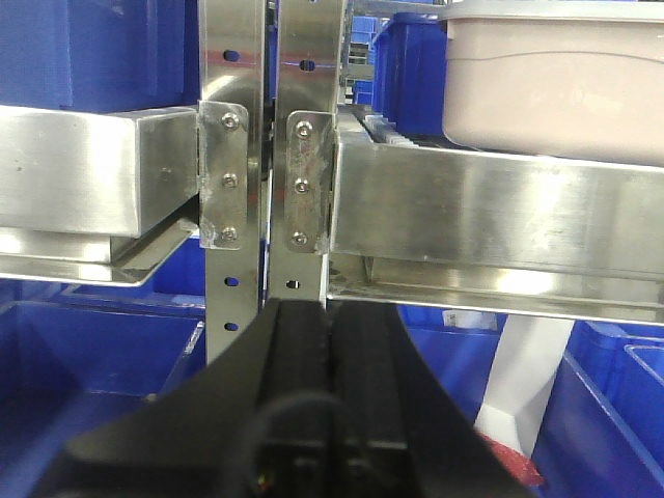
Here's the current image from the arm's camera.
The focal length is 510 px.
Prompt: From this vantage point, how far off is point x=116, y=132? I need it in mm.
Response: 265

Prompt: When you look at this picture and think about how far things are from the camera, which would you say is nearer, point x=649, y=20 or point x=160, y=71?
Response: point x=649, y=20

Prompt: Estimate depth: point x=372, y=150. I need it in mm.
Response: 303

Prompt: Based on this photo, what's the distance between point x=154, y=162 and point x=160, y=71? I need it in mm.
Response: 267

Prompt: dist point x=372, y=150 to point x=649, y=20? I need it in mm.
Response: 216

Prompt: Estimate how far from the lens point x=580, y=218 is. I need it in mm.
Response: 301

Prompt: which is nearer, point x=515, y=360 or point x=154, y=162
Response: point x=154, y=162

